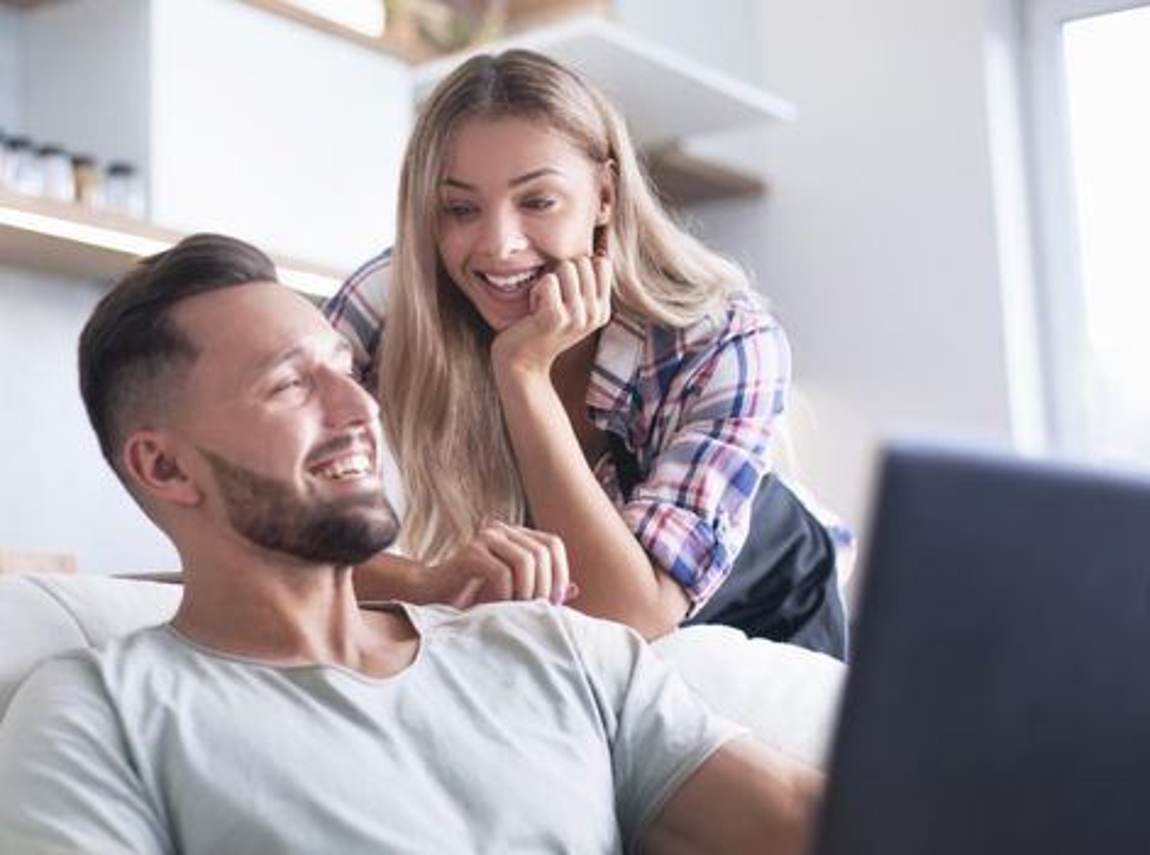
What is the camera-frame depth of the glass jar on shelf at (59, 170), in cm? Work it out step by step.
Opposite edges: (53, 145), (62, 201)
True size parallel to the image plane ≈ 9.0 cm
Size in the image = √((62 − 53)² + (201 − 145)²) = 57 px
Focal length ≈ 1820 px
Depth = focal length × true size ÷ size in the image = 1820 × 9.0 ÷ 57 = 287.4 cm
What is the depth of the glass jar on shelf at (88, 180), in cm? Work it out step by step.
Opposite edges: (84, 155), (90, 207)
True size parallel to the image plane ≈ 8.5 cm
Size in the image = √((90 − 84)² + (207 − 155)²) = 52 px
Depth = focal length × true size ÷ size in the image = 1820 × 8.5 ÷ 52 = 297.5 cm
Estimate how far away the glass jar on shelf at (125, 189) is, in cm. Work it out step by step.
Opposite edges: (127, 161), (128, 215)
True size parallel to the image plane ≈ 8.8 cm
Size in the image = √((128 − 127)² + (215 − 161)²) = 54 px
Depth = focal length × true size ÷ size in the image = 1820 × 8.8 ÷ 54 = 296.6 cm
